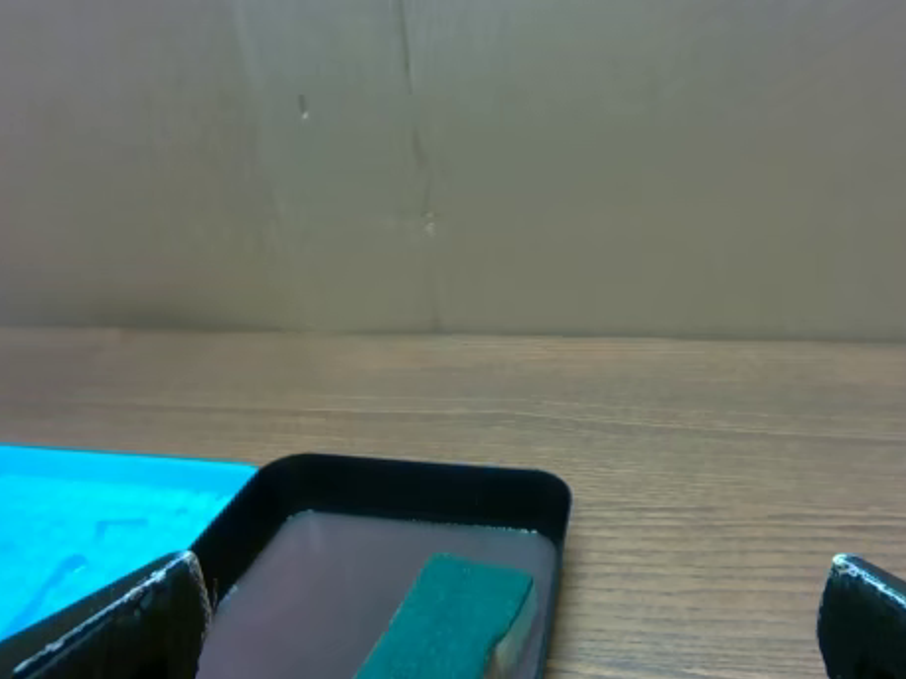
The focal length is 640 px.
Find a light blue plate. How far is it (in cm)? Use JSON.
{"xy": [22, 524], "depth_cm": 40.5}
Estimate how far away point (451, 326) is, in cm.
65.9
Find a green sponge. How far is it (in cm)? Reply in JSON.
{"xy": [443, 660], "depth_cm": 26.5}
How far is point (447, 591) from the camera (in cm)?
30.0
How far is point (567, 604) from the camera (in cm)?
33.1
